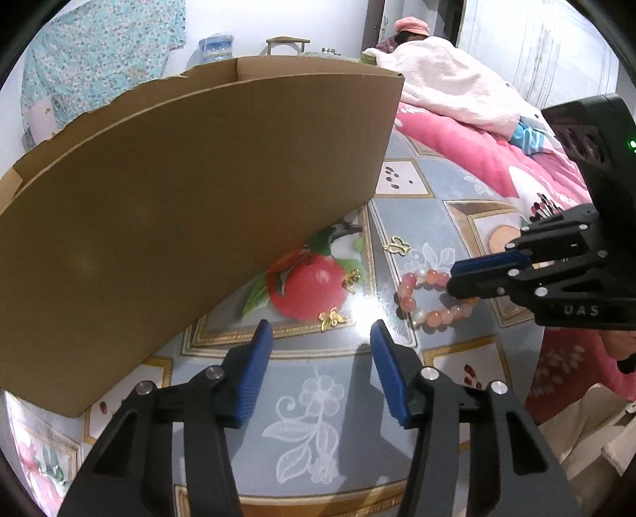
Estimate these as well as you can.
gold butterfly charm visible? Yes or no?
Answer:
yes
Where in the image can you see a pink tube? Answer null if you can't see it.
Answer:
null
